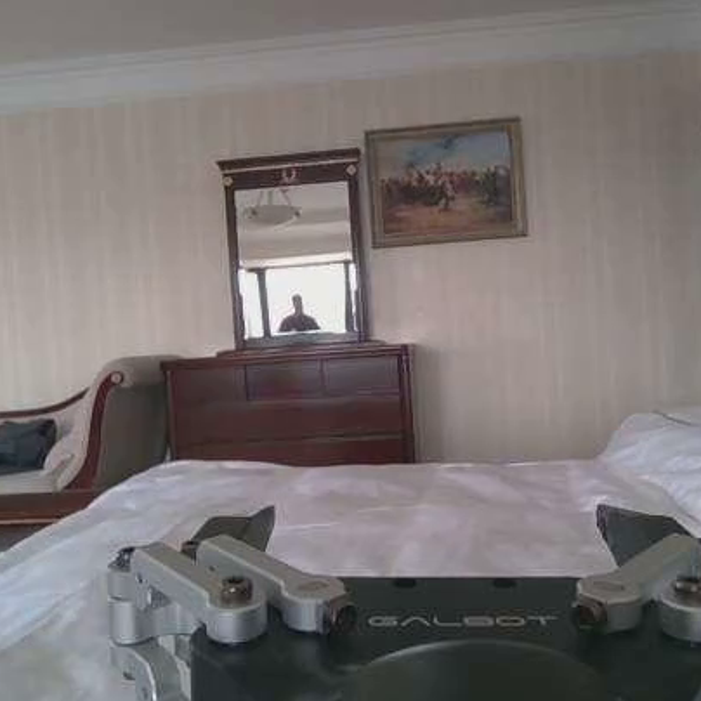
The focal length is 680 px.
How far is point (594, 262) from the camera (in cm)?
349.4
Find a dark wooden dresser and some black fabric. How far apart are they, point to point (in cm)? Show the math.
Dark wooden dresser: pixel (321, 405), depth ≈ 312.3 cm
Black fabric: pixel (18, 445), depth ≈ 314.9 cm
Difference across the image ≈ 143.8 cm
Depth difference = 314.9 − 312.3 = 2.6 cm
Distance = √(difference across the image² + depth difference²) = √(143.8² + 2.6²) = 143.8 cm
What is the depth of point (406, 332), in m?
3.571
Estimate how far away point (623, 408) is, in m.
3.502
